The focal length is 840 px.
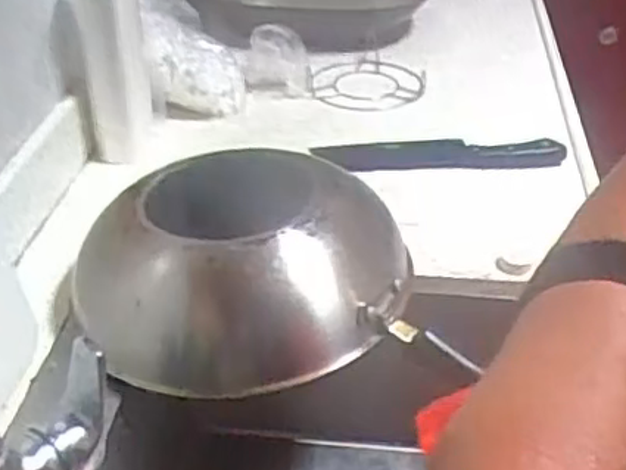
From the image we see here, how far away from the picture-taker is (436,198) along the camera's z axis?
1.025 m

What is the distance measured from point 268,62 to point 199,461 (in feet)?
1.677

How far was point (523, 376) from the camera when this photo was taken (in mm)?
252

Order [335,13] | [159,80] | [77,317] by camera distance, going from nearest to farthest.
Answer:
1. [77,317]
2. [159,80]
3. [335,13]

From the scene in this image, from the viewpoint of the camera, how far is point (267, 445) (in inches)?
35.22

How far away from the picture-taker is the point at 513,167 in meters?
0.981

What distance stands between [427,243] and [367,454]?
0.339m

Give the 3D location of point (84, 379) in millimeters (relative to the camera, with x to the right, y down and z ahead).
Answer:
(-147, 93, 544)

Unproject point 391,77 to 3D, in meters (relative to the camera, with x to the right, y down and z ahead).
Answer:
(0.108, -0.219, 1.161)

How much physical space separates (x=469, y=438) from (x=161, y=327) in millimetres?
447

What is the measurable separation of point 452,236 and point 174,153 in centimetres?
37.7

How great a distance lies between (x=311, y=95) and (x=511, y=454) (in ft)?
3.021

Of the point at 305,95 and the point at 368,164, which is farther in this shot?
the point at 305,95

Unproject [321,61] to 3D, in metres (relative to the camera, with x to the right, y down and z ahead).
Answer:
(0.013, -0.251, 1.212)

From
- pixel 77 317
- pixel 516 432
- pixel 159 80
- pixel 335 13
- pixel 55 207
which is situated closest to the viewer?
pixel 516 432

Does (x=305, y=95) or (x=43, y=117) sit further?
(x=305, y=95)

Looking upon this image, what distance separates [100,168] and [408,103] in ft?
1.418

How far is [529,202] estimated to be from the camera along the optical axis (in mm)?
1054

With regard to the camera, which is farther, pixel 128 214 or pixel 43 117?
pixel 43 117

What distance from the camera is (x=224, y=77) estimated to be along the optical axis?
104.5 cm

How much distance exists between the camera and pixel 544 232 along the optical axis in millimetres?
1110

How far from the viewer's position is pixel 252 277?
653mm

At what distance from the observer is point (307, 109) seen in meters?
1.102
